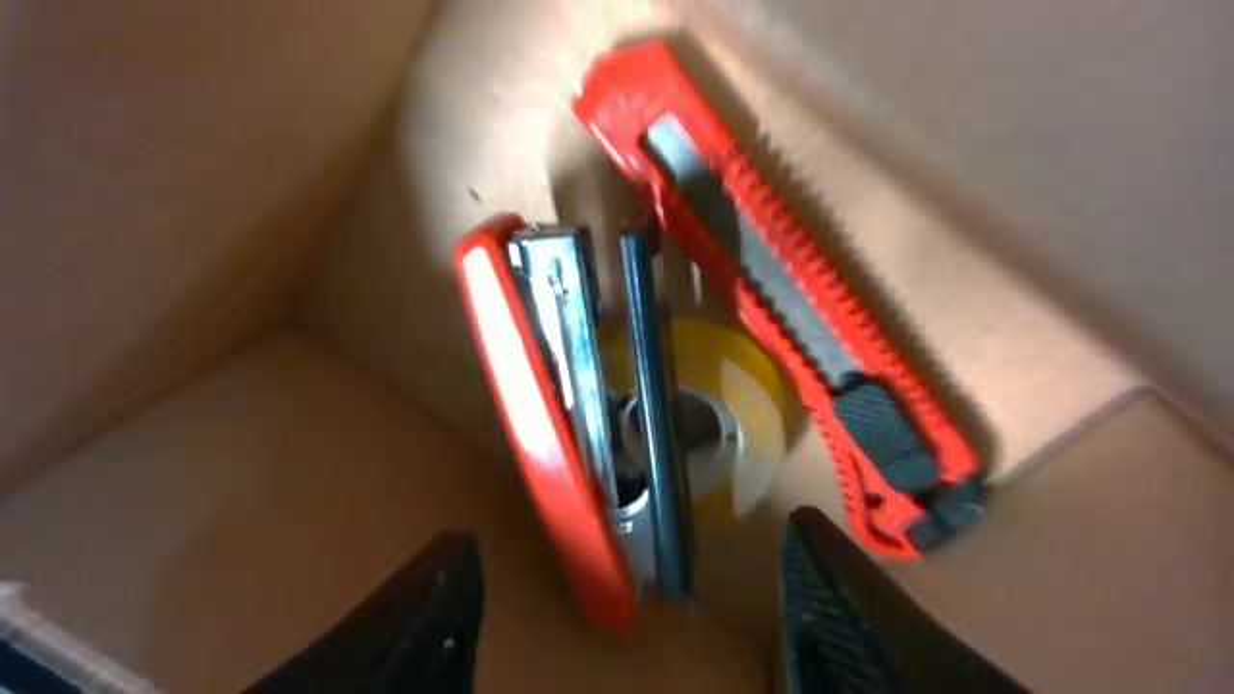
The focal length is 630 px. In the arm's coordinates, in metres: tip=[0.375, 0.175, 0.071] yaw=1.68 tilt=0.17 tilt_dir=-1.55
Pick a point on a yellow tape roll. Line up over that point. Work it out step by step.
Yellow tape roll: pixel (729, 386)
Spot straight below the gripper: (647, 421)
Error right in the picture ~ 0.017 m
Error up in the picture ~ 0.000 m
Picture right, in the arm's axes = (cos(yaw), sin(yaw)) = (cos(1.68), sin(1.68)) = (-0.109, 0.994)
Picture up, in the arm's axes = (-sin(yaw), cos(yaw)) = (-0.994, -0.109)
Move = error right * picture right + error up * picture up = 0.017 * (-0.109, 0.994) + 0.000 * (-0.994, -0.109) = (-0.002, 0.017) m
Goal = tip + move = (0.375, 0.175) + (-0.002, 0.017) = (0.373, 0.192) m
Length of the move = sqrt((-0.002)**2 + 0.017**2) = 0.017 m
Already lined up (within 0.02 m)? 0.017 < 0.02, so yes
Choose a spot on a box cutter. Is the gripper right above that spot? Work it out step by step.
Box cutter: pixel (901, 452)
Spot straight below the gripper: (647, 421)
Error right in the picture ~ 0.060 m
Error up in the picture ~ -0.016 m
Picture right, in the arm's axes = (cos(yaw), sin(yaw)) = (cos(1.68), sin(1.68)) = (-0.109, 0.994)
Picture up, in the arm's axes = (-sin(yaw), cos(yaw)) = (-0.994, -0.109)
Move = error right * picture right + error up * picture up = 0.060 * (-0.109, 0.994) + (-0.016) * (-0.994, -0.109) = (0.009, 0.061) m
Goal = tip + move = (0.375, 0.175) + (0.009, 0.061) = (0.384, 0.236) m
Length of the move = sqrt(0.009**2 + 0.061**2) = 0.062 m
Lined up (within 0.02 m)? 0.062 >= 0.02, so no
